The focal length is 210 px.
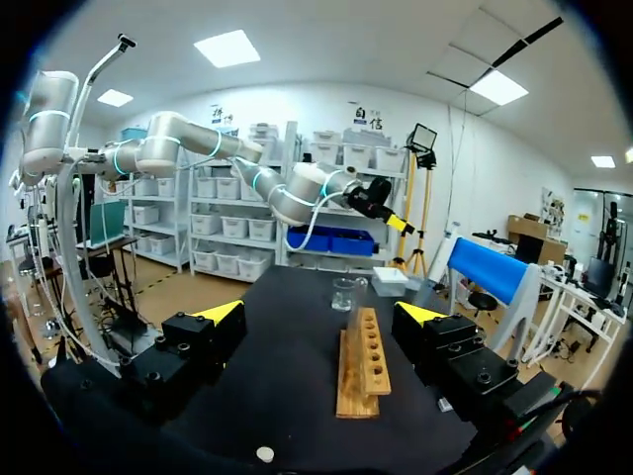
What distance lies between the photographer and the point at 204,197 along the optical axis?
6.965 feet

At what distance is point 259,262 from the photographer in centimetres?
213.9

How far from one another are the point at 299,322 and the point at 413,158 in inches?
71.32

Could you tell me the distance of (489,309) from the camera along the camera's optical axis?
126.6 cm

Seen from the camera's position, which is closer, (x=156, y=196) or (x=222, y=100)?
(x=156, y=196)

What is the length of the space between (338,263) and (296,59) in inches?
95.51

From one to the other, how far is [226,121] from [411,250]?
3.054 meters

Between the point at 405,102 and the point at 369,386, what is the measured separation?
2.949m

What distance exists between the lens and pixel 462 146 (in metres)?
2.233

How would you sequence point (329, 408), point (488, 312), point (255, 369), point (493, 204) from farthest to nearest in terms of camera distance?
point (493, 204)
point (488, 312)
point (255, 369)
point (329, 408)

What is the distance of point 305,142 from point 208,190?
1298mm

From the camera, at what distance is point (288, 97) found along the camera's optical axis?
91.26 inches

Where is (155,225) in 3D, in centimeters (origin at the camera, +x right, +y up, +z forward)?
(-242.3, 9.5, 236.5)

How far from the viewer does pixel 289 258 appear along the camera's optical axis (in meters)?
2.334

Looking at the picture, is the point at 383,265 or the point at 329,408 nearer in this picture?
the point at 329,408

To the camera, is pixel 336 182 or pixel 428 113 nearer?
pixel 336 182

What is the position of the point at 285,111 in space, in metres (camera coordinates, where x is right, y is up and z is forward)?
(-0.456, 1.553, 2.354)

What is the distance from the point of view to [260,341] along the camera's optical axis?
409 millimetres

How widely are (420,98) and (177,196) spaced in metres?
3.383

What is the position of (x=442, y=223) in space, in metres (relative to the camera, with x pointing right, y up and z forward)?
(1.601, 0.111, 2.409)

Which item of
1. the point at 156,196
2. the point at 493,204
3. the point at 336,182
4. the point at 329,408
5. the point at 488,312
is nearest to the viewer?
the point at 329,408

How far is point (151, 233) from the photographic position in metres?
2.533

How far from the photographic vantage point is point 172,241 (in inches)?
101.82
